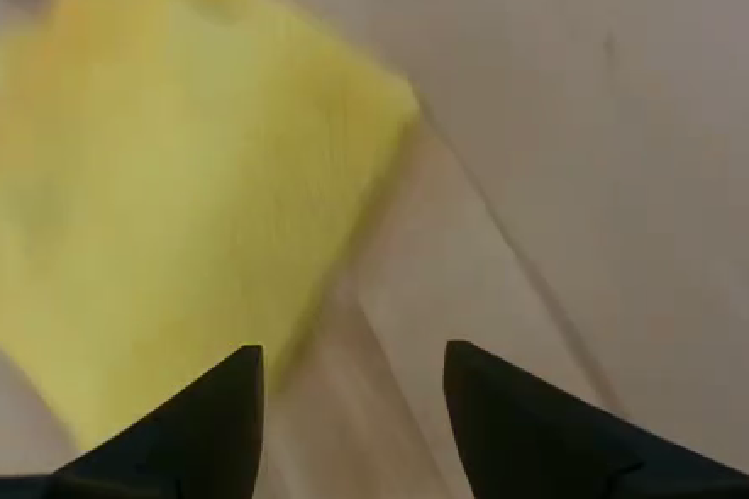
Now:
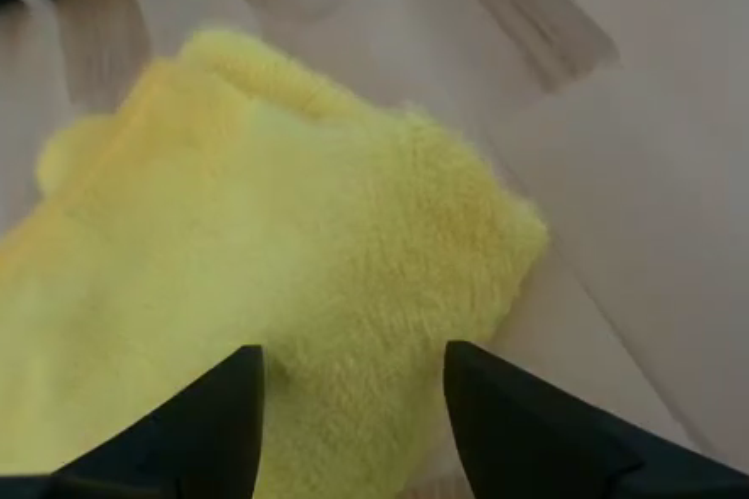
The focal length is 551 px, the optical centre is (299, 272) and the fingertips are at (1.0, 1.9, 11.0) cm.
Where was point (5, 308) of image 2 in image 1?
out of view
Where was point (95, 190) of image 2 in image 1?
[40, 92]
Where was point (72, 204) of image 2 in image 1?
[18, 106]
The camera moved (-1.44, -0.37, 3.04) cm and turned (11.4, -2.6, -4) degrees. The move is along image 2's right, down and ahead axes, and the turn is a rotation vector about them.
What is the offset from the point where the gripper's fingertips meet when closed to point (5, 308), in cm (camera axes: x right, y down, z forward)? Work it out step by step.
Same point in image 1: out of view, so can't triangulate
Depth ≈ 16.9 cm
Right of the camera = (x - centre x) · depth / focal length = (5 - 299) · 16.9 / 551 = -9.0 cm
Down from the camera = (y - centre y) · depth / focal length = (308 - 272) · 16.9 / 551 = 1.1 cm
From the fingertips = (right, down, depth) - fingertips = (-9.0, 1.1, 16.9) - (1.0, 1.9, 11.0) = (-10.0, -0.8, 5.9) cm
Is that point where the fingertips would close? no
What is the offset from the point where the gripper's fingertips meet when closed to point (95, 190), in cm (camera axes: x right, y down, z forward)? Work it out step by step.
Same point in image 1: (40, 92)
Lens distortion: small
With the camera's turn undone = (40, 92) rotated by (-11.4, 2.6, 4) degrees = (89, 194)
Disparity in x = 89 - 95 = -6 px, too small to triangulate
Depth ≈ 17.3 cm
Right of the camera = (x - centre x) · depth / focal length = (95 - 299) · 17.3 / 551 = -6.4 cm
Down from the camera = (y - centre y) · depth / focal length = (190 - 272) · 17.3 / 551 = -2.6 cm
From the fingertips = (right, down, depth) - fingertips = (-6.4, -2.6, 17.3) - (1.0, 1.9, 11.0) = (-7.4, -4.5, 6.3) cm
Is that point where the fingertips would close? no
